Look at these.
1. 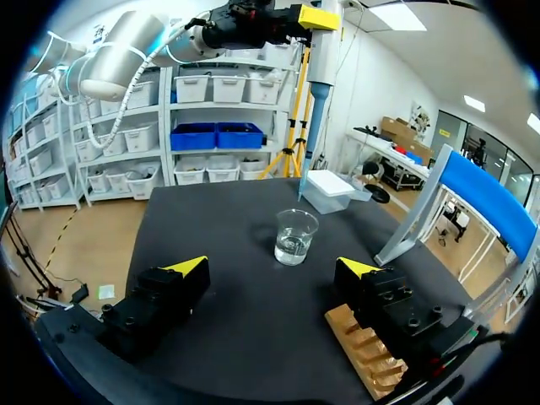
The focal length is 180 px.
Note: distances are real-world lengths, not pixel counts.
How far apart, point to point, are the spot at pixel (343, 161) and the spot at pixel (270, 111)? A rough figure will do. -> Around 1.5 m.
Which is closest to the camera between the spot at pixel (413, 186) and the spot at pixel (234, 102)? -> The spot at pixel (234, 102) is in front.
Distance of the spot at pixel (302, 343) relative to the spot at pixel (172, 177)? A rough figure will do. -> Around 1.7 m.
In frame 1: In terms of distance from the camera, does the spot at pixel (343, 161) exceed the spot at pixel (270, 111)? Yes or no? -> yes
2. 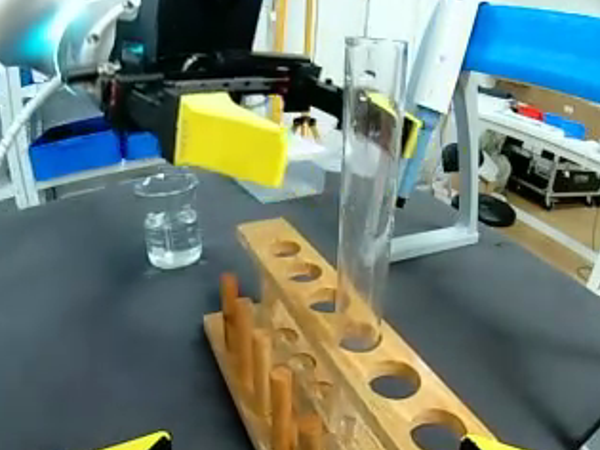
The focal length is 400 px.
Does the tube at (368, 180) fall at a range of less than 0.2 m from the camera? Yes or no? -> yes
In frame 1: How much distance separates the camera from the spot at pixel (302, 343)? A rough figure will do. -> Approximately 0.2 m.
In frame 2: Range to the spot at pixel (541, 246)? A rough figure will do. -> It's roughly 2.2 m from the lens.
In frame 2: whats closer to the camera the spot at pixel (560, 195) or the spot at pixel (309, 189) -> The spot at pixel (309, 189), it seems.
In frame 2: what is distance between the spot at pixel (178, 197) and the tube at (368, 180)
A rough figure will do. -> It comes to 0.3 m.
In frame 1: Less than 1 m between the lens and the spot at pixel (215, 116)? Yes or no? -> no
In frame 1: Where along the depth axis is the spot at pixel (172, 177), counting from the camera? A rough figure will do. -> Looks like 1.5 m.
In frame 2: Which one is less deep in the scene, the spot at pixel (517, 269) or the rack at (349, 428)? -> It looks like the rack at (349, 428) is nearer.
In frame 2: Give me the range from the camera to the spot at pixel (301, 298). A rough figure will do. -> Approximately 0.2 m.
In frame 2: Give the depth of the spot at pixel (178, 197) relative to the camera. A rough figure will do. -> The camera is 0.4 m from the spot at pixel (178, 197).
